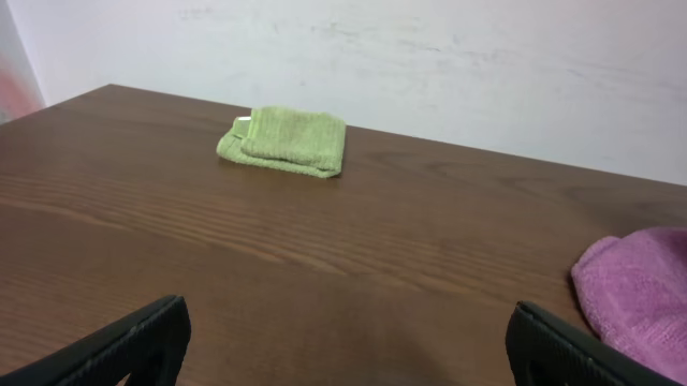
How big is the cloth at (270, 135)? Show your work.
Actual size ≈ 15.9 cm
Opposite edges: (231, 129), (342, 148)
Size in the image = √((342 - 231)² + (148 - 129)²) = 113 px
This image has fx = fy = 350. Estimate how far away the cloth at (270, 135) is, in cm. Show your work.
Distance = focal length × actual size / size in the image = 350 × 15.9 / 113 = 49.2 cm
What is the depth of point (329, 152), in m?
0.469
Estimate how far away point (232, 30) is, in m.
0.585
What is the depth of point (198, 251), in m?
0.330
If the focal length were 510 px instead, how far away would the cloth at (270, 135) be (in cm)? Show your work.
Distance = focal length × actual size / size in the image = 510 × 15.9 / 113 = 71.8 cm
